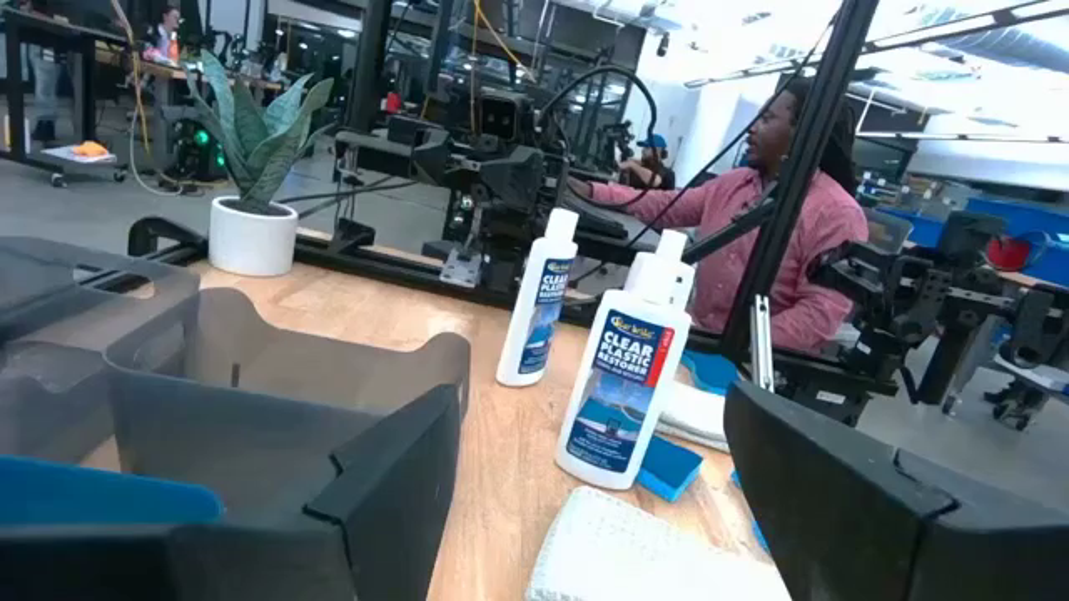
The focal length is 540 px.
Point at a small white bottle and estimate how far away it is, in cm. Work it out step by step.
Position in the image: (543, 286)
Edge pixels: (516, 386), (564, 209)
Size in pixels = √((564 − 516)² + (386 − 209)²) = 183 px
Actual size ≈ 18.0 cm
Distance from the camera = focal length × actual size / size in pixels = 540 × 18.0 / 183 = 53.1 cm
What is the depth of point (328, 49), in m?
4.321
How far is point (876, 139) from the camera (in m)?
4.262
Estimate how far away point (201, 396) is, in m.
0.277
